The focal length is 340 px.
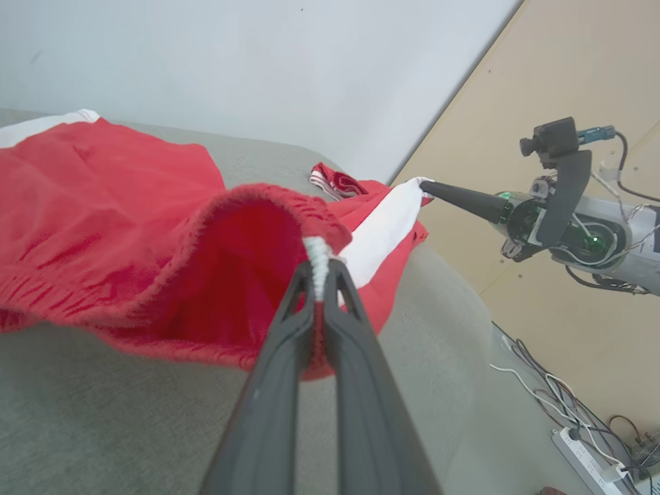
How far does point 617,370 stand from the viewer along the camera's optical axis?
1188 mm

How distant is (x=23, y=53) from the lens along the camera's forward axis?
36.6 cm

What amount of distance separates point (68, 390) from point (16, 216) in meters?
0.106

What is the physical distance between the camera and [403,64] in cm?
96.2

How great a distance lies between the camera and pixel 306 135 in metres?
0.867

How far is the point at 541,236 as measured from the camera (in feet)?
0.940

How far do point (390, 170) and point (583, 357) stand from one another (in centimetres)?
103.6

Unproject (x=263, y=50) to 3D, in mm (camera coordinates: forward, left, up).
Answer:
(611, 122, 364)

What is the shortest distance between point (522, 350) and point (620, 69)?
3.211 feet

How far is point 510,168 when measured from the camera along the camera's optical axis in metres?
1.205

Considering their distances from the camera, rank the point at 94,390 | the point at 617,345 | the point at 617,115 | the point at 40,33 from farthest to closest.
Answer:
the point at 617,345 → the point at 617,115 → the point at 40,33 → the point at 94,390

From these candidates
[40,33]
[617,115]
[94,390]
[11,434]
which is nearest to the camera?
[11,434]

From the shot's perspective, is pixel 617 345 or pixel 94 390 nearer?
pixel 94 390

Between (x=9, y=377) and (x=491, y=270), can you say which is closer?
(x=9, y=377)

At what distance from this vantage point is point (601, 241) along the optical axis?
29.7 centimetres

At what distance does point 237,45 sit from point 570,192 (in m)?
0.552

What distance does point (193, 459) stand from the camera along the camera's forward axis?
158 millimetres

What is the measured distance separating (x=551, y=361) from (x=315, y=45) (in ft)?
4.458

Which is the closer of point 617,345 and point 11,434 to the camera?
point 11,434

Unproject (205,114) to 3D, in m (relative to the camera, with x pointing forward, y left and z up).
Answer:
(0.609, 0.231, 0.247)

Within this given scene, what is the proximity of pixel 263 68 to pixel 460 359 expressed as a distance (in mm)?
610

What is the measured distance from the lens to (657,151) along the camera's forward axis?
3.180ft

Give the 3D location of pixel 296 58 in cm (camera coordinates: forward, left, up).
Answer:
(67.9, 6.7, 38.6)
